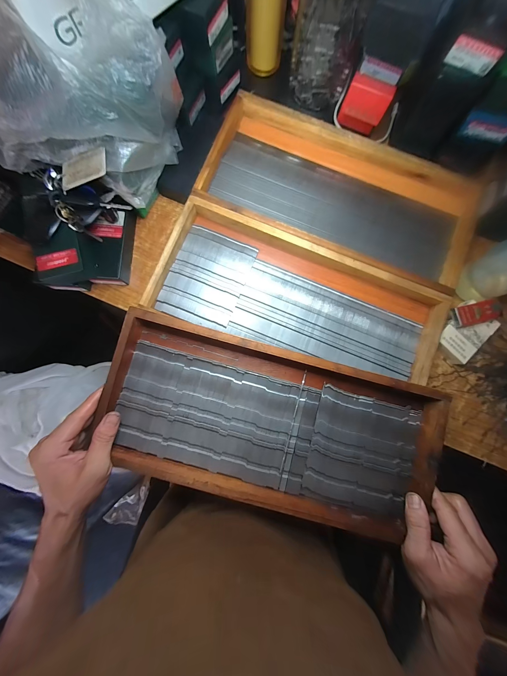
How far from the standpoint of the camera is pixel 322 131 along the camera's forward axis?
0.375 meters

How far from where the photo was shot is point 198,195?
0.356m

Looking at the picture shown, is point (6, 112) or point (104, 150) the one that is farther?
point (104, 150)

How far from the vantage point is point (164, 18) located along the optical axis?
0.901 feet

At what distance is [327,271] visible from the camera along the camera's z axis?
0.376 m

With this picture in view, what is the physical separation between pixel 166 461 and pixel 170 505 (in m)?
0.104

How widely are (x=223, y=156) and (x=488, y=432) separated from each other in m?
0.618

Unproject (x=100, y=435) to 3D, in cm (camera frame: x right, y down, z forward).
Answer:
(-18.3, 11.7, 27.3)

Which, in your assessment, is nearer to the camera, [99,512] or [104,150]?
[104,150]

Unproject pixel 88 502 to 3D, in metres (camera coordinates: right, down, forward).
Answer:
(-0.191, 0.190, 0.263)

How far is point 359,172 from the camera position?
39.7cm

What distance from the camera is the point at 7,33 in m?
0.196

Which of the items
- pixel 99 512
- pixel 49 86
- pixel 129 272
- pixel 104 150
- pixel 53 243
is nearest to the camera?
pixel 49 86

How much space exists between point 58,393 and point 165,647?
2.287ft

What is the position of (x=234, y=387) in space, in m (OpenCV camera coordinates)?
(-0.027, 0.068, 0.312)

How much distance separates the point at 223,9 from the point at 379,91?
233 mm

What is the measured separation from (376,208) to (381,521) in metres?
0.476

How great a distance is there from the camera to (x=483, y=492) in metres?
1.199

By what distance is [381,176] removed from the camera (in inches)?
15.48

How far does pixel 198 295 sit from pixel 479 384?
0.469m

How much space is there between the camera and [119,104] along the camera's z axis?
0.796 ft

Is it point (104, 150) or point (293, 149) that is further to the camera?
point (293, 149)

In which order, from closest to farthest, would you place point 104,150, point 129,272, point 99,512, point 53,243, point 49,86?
point 49,86 < point 104,150 < point 53,243 < point 129,272 < point 99,512
